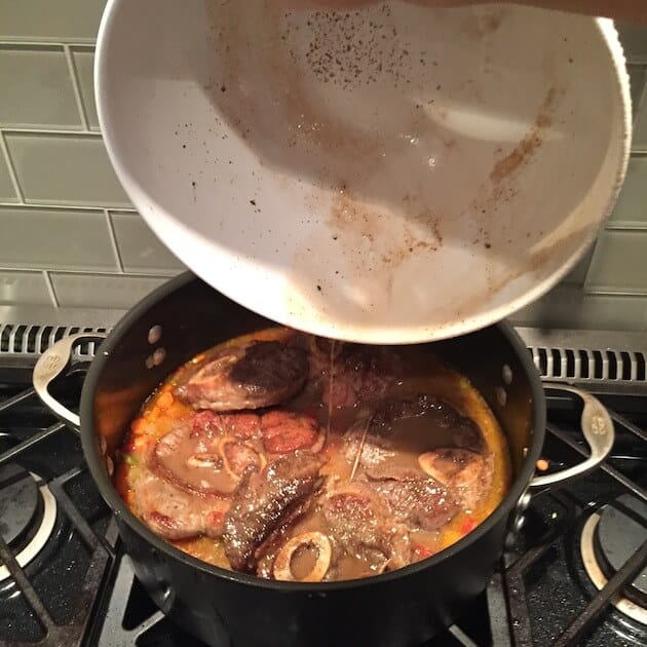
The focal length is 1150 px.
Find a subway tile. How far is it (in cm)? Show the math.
Location: (65, 169)
Edge pixels: (7, 146), (128, 200)
Span in the image = sqrt((128 - 7)^2 + (200 - 146)^2) = 133 px
Actual span ≈ 10.4 cm
Depth = focal length * actual span / span in the image = 1150 * 10.4 / 133 = 89.9 cm
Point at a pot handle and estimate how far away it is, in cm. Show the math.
Location: (592, 434)
Edge pixels: (567, 480), (598, 400)
Span in the image = sqrt((598 - 567)^2 + (480 - 400)^2) = 86 px
Actual span ≈ 5.8 cm
Depth = focal length * actual span / span in the image = 1150 * 5.8 / 86 = 77.6 cm
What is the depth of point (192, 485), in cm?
86.4
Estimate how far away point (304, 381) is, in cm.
92.5
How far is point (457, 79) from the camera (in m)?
0.724
